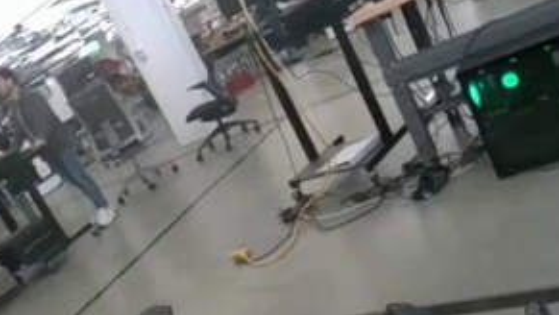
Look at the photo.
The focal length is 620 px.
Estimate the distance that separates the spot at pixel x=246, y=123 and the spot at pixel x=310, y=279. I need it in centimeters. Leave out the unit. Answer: 249.5
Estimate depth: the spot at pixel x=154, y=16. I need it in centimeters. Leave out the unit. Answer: 476.7
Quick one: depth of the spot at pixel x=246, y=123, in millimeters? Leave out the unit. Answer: 4923
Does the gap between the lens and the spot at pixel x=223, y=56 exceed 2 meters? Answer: yes
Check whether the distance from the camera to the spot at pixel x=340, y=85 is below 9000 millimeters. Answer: yes
